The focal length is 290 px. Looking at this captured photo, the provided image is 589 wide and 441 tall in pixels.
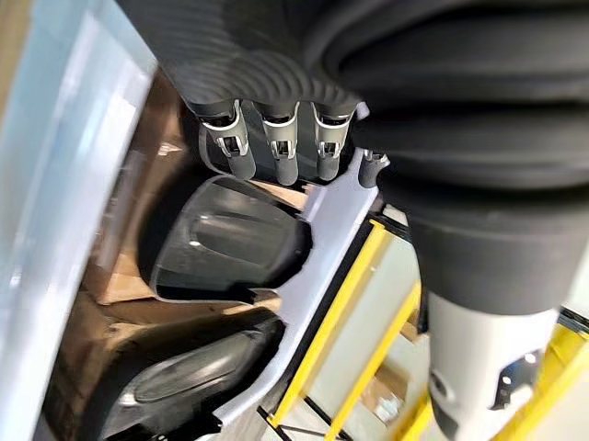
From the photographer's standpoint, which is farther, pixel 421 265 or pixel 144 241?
pixel 144 241

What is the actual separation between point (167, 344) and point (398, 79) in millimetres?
358

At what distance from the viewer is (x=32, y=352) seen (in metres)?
0.19

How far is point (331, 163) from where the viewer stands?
0.17 m

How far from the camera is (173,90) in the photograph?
0.25 m

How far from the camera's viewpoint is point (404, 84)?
5.1 cm

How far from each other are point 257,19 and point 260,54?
0.036 ft

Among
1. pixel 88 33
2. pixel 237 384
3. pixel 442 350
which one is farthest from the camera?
pixel 237 384

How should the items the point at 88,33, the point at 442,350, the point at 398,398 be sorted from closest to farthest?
the point at 442,350 → the point at 88,33 → the point at 398,398

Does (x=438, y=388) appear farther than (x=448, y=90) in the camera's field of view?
Yes

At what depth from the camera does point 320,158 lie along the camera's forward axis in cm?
17.0

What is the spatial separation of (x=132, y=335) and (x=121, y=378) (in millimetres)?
42

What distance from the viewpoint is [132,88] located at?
15.4 cm

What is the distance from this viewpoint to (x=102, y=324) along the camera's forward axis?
1.041 feet

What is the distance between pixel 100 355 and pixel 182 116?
0.892ft

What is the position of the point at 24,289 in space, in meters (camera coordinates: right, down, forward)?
(-0.173, 0.033, 0.179)

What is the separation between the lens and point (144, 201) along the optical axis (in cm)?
27.8

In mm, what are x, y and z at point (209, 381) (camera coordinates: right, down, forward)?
(-125, 197, 393)

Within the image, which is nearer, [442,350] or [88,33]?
[442,350]

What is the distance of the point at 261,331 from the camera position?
0.43 meters

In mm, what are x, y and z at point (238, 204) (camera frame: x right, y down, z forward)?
(-71, -37, 328)

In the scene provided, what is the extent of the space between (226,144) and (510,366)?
135 millimetres

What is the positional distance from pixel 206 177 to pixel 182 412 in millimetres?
316
